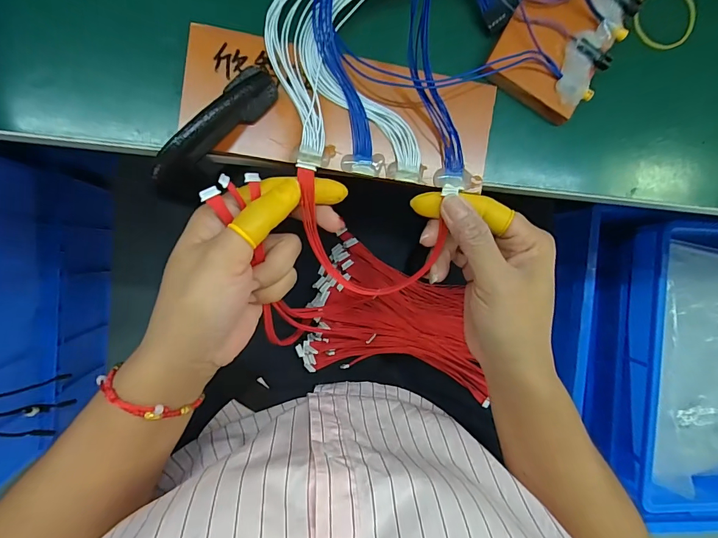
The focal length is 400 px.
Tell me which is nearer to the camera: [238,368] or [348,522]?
[348,522]

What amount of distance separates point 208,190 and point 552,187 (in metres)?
0.237

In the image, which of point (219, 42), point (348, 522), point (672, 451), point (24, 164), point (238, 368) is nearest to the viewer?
point (348, 522)

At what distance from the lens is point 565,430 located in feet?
0.953

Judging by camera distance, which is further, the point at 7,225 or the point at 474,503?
the point at 7,225

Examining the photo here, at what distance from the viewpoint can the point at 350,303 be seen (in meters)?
0.372

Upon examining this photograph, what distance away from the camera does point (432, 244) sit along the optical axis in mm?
277

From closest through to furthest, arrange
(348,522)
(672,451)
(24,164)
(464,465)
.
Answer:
(348,522) < (464,465) < (672,451) < (24,164)

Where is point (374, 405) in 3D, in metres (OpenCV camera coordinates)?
(0.013, 0.117, 0.342)

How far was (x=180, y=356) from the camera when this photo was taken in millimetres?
229

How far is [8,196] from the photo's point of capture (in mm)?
602

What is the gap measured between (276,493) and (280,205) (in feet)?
0.538

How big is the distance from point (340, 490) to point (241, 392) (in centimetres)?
16.7

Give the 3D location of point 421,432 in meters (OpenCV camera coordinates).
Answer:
(0.050, 0.131, 0.318)

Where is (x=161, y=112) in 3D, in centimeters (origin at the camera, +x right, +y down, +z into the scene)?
(-12.4, -9.8, 25.0)

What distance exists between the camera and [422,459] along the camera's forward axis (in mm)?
280

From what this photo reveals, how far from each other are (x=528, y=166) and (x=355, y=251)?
172 millimetres

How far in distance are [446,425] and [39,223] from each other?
72.9cm

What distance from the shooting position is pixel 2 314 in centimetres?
59.9

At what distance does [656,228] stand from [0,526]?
762 millimetres

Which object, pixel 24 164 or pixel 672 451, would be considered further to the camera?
pixel 24 164

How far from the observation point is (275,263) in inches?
10.39

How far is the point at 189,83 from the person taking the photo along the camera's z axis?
241 mm
